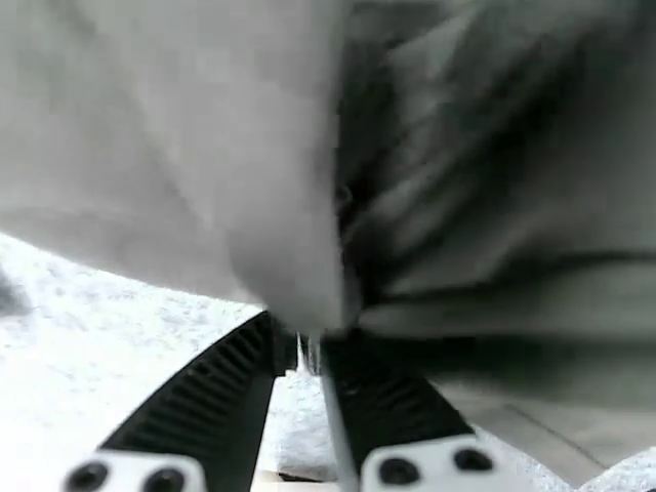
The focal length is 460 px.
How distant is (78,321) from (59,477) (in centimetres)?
9.6

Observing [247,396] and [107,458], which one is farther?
[247,396]

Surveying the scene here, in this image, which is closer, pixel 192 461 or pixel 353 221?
pixel 192 461

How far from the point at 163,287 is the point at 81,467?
3.58 inches

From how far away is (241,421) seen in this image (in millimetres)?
104

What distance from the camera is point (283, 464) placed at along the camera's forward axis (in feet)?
0.739

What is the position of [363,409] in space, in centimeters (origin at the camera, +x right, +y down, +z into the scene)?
(1.0, 3.8, 10.4)

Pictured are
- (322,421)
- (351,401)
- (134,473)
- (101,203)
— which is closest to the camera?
(134,473)

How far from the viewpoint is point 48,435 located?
0.688ft

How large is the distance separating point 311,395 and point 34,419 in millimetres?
122

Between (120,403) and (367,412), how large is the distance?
0.442 ft

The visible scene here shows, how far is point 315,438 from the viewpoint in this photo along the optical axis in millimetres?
212

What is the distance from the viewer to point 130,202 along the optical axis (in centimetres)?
15.2

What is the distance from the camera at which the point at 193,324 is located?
0.169 meters

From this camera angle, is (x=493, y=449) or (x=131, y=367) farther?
(x=131, y=367)

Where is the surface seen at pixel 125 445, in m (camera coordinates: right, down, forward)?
(-0.038, 0.041, 0.093)

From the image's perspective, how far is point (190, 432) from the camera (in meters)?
0.098

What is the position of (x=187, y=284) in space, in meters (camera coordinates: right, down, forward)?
(-0.048, 0.016, 0.173)

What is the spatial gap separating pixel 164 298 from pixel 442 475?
113 millimetres

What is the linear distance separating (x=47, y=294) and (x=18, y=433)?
9.5 centimetres

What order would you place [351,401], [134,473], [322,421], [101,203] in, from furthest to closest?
[322,421] → [101,203] → [351,401] → [134,473]

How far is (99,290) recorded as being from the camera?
15.9cm

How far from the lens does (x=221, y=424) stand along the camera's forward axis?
0.101 metres
